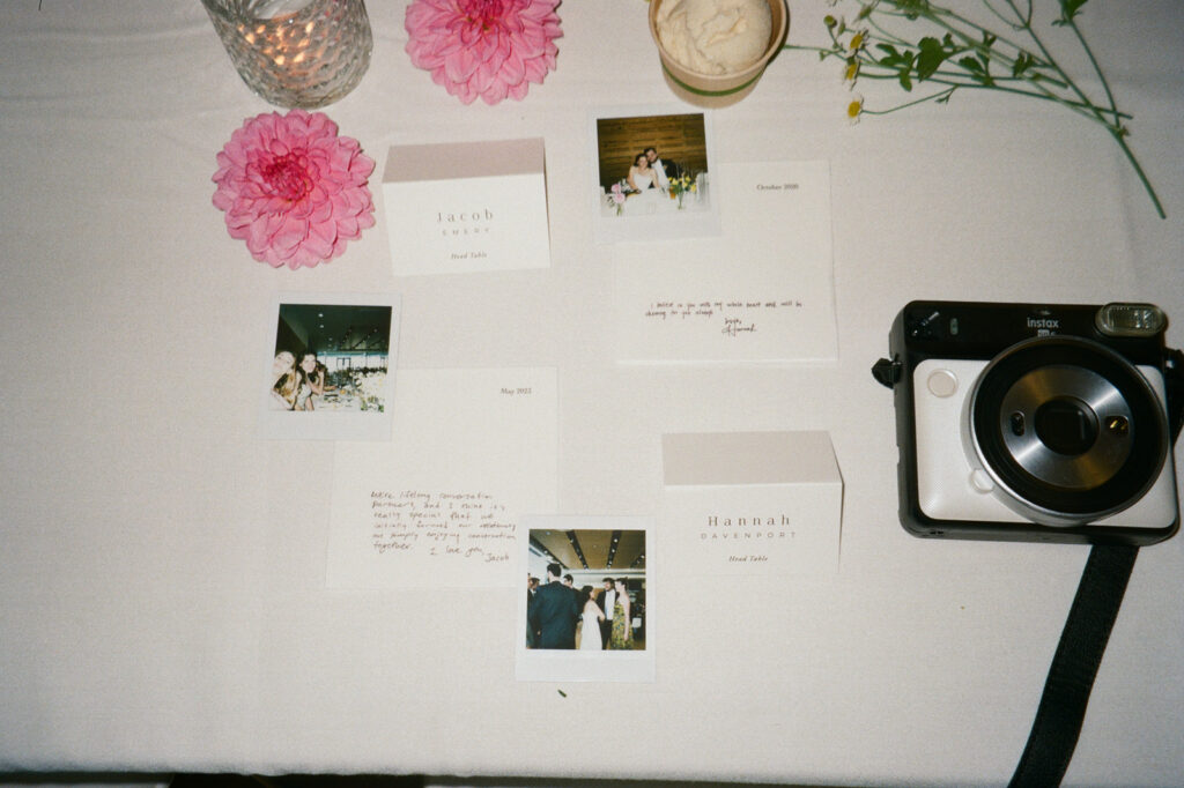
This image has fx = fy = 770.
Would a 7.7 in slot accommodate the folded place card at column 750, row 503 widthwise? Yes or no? yes
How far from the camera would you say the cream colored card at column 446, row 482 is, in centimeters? ~40.3 cm
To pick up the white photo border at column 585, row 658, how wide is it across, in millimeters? ~72 mm
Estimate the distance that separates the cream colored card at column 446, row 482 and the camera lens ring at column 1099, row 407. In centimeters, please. ~32.1 cm
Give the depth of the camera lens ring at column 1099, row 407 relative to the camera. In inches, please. ~14.2 in
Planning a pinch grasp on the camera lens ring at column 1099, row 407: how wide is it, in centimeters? ~8.6 cm
